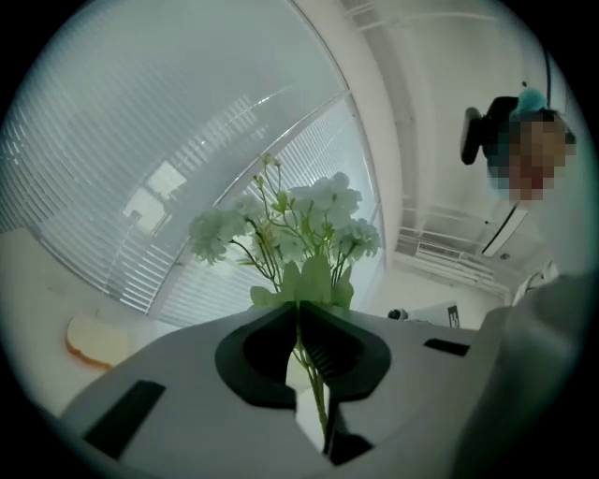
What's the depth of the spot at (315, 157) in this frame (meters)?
0.62 meters

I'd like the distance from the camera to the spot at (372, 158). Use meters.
1.09 meters

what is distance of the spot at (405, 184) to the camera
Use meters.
2.18 meters

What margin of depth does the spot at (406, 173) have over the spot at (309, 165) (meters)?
1.40 meters

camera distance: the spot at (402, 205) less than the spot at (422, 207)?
no

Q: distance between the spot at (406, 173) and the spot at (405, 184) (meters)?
0.25 meters

